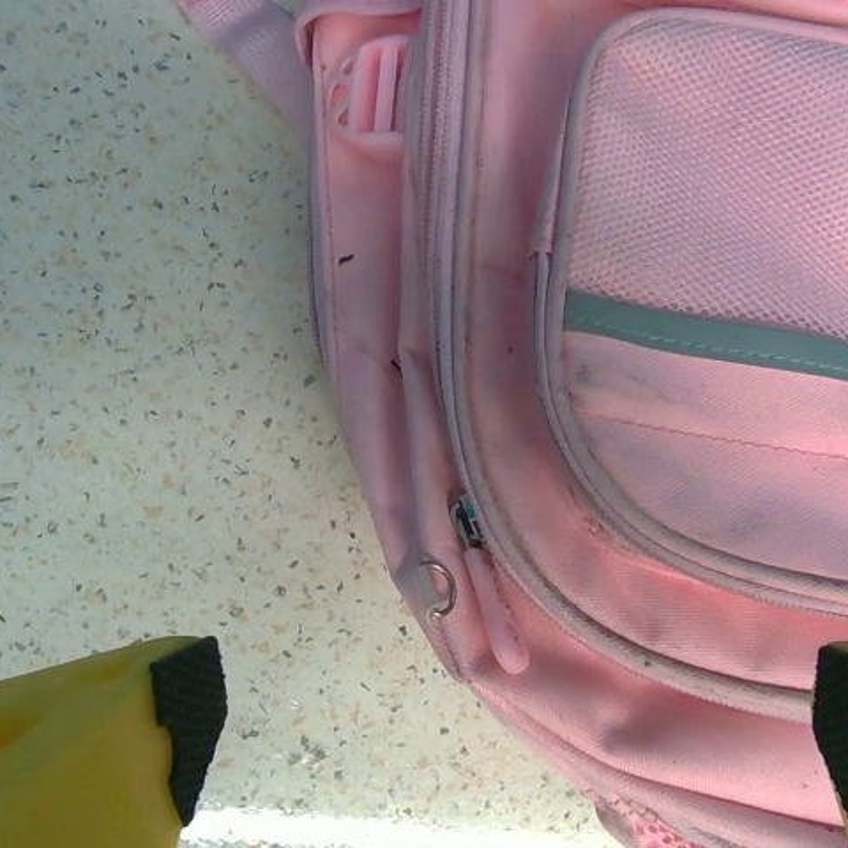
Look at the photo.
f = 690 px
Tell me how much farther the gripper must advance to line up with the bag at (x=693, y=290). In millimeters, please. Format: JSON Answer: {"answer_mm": 92}
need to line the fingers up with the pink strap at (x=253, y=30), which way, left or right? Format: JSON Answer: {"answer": "left"}
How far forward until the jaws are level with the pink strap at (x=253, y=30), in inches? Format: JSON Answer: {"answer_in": 7.8}
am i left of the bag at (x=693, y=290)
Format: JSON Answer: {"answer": true}
